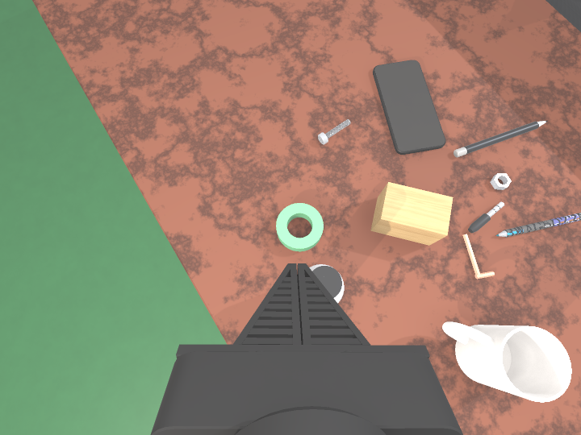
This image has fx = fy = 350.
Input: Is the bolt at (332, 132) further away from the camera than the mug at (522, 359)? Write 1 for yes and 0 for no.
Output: 1
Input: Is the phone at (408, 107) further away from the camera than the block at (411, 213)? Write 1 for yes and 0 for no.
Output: 1
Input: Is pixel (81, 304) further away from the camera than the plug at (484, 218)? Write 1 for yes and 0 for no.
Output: 1
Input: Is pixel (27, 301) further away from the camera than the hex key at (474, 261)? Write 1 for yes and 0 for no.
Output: 1
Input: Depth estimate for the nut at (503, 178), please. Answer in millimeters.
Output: The camera is 467 mm from the nut at (503, 178).
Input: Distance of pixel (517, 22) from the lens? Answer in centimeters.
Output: It's about 54.5 cm away.
